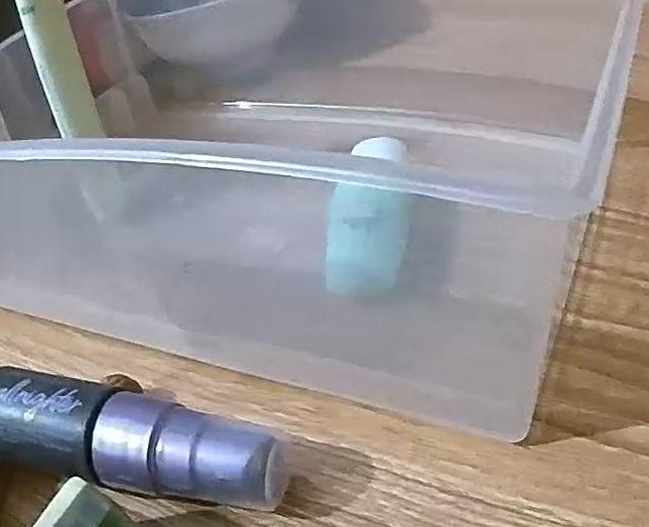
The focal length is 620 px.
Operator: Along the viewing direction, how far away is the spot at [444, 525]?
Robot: 5.0 inches
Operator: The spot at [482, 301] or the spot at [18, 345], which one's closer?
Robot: The spot at [482, 301]
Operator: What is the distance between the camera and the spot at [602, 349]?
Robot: 6.1 inches
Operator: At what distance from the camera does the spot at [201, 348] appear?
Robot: 6.8 inches
